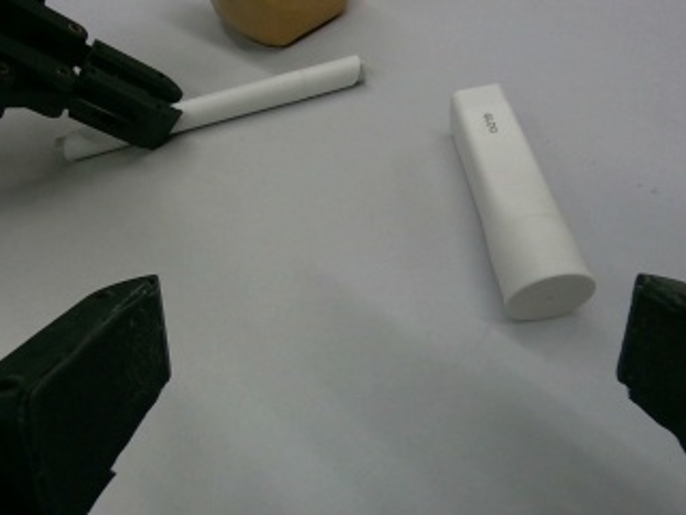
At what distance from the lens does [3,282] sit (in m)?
0.185

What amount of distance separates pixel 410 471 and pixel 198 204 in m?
0.130

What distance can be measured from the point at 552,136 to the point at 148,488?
186mm

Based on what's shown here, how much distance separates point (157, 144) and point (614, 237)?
0.191m

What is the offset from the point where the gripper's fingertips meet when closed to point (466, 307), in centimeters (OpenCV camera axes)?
(2.9, 0.7, 3.5)

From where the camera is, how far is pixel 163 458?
0.446 ft

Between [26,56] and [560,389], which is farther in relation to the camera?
[26,56]

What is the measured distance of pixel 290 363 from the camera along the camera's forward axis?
0.146 metres

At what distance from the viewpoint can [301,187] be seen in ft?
0.618

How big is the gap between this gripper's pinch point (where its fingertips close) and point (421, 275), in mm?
47

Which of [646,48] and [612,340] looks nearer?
[612,340]

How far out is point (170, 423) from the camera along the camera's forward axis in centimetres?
14.1

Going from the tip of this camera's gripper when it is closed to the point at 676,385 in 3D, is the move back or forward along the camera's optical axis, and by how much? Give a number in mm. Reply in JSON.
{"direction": "back", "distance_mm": 36}

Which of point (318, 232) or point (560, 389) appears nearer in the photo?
point (560, 389)

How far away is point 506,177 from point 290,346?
0.088m

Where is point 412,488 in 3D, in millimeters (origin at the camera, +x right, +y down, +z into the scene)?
(18, 61, 121)

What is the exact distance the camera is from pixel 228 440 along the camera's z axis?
0.446 ft

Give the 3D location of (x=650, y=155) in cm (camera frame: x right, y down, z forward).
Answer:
(11.4, -3.8, 17.0)

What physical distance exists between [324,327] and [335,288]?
15 millimetres

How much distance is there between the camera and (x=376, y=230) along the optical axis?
170mm

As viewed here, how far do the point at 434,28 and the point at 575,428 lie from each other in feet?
0.650

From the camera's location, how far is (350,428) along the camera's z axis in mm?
132

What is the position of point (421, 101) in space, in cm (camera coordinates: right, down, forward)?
(3.5, -6.9, 20.5)

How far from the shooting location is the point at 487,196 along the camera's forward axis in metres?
0.149

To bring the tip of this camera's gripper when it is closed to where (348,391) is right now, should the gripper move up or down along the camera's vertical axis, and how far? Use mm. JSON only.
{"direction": "down", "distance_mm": 31}

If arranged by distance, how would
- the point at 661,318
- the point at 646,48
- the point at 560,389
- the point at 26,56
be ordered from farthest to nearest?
the point at 646,48 > the point at 26,56 > the point at 560,389 > the point at 661,318

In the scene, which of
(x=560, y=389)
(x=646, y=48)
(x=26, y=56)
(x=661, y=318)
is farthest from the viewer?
(x=646, y=48)
